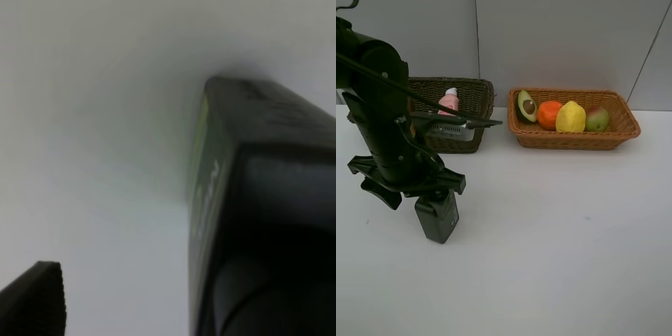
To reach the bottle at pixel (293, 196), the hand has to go right.
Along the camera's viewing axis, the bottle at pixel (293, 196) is 3 inches out.
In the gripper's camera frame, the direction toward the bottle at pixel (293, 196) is up.
